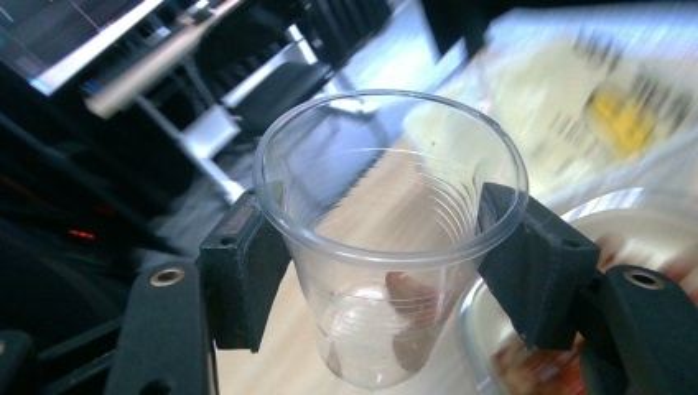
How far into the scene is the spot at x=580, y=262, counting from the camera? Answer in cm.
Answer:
The spot at x=580, y=262 sits about 7.1 centimetres away.
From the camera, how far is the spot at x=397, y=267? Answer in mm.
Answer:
Depth: 68 millimetres.
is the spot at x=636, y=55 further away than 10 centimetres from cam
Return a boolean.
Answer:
True
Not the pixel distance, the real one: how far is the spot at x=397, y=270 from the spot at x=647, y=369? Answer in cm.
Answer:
They're about 4.0 centimetres apart.
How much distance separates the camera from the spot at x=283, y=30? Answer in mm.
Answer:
Close to 1155 millimetres.
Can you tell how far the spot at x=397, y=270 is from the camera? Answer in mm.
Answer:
The spot at x=397, y=270 sits about 69 millimetres away.
